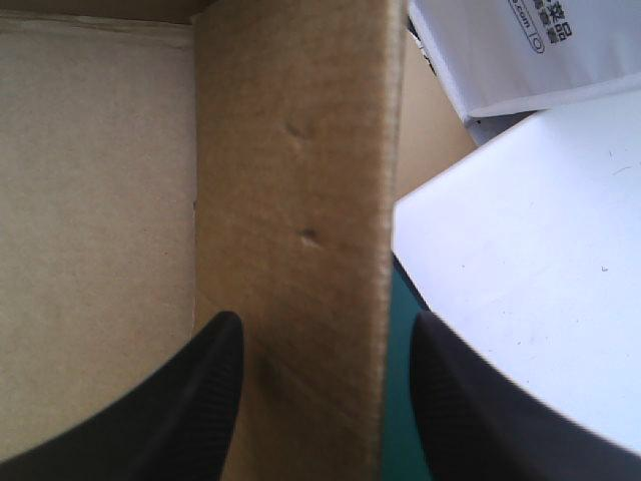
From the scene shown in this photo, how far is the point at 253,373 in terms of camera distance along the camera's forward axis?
138mm

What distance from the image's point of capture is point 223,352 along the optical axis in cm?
10.0

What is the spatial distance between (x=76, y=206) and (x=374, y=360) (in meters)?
0.132

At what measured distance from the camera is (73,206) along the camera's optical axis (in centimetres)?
17.8

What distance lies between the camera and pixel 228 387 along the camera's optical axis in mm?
105

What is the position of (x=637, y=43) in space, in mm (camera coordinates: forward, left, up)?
(154, -98, 53)

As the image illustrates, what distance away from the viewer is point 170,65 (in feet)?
0.580

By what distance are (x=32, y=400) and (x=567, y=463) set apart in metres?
0.187

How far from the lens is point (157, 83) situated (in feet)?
0.580

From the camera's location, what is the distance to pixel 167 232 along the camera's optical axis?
0.597 feet

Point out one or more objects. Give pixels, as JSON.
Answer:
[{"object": "white printed carton", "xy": [511, 49]}]

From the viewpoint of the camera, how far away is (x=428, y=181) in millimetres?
198

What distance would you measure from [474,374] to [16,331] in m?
0.166

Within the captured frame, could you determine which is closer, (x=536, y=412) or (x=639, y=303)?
(x=536, y=412)

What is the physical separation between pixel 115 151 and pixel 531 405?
0.505 ft

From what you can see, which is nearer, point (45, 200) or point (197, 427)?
point (197, 427)

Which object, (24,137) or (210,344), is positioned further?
(24,137)

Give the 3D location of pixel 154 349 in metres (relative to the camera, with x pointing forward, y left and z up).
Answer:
(0.186, 0.061, -0.049)
